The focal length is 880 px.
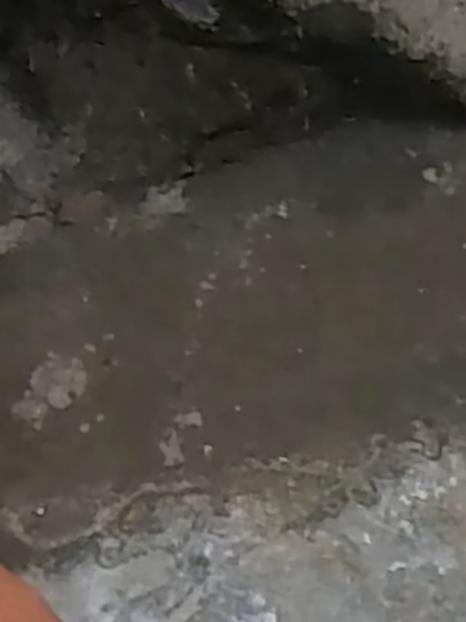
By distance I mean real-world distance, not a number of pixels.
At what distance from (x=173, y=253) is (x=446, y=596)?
0.800 meters

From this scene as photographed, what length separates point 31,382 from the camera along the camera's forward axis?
5.410ft

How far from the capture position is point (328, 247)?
1845mm

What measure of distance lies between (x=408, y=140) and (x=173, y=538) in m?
0.996

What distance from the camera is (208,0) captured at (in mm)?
1718

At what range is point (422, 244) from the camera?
1862 mm

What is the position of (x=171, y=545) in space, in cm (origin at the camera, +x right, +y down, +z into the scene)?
(-10.8, 40.3, 156.3)

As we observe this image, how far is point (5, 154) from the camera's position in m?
1.778

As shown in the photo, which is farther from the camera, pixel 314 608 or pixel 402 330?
pixel 402 330

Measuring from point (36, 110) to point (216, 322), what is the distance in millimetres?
576

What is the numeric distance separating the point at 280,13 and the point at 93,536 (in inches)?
42.34

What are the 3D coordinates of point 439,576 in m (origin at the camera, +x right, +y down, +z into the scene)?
(0.348, 0.448, 1.578)

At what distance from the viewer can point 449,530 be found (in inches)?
63.63

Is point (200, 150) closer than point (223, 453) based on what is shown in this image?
No

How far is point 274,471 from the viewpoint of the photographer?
1.635 metres

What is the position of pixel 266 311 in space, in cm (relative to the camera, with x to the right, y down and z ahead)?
(6.7, 0.0, 179.1)

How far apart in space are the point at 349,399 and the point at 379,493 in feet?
0.594

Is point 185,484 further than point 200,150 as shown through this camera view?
No

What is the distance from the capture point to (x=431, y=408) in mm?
1721

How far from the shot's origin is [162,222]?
1.810 meters

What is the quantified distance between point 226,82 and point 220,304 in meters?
0.464
